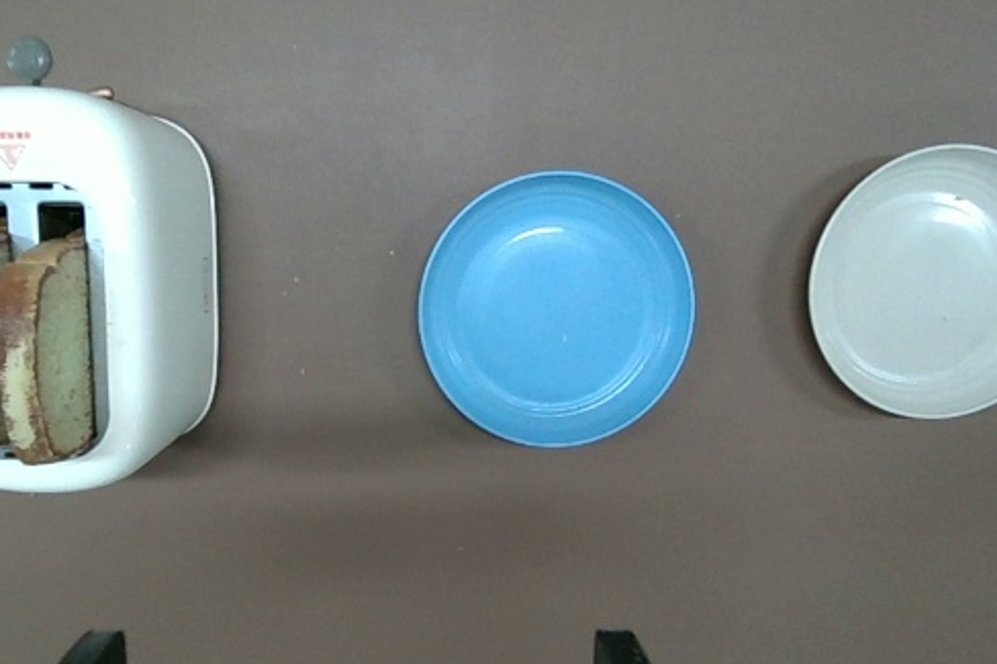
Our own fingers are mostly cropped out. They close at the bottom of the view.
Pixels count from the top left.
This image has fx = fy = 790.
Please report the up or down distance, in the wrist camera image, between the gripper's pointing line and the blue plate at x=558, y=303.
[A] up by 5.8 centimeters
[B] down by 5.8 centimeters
[A] up by 5.8 centimeters
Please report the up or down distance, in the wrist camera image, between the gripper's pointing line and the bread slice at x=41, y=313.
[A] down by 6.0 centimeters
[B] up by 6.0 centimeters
[B] up by 6.0 centimeters
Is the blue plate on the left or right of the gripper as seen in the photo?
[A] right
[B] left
[A] right
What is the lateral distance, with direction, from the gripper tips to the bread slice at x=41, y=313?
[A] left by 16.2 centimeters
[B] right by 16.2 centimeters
[A] left by 16.2 centimeters
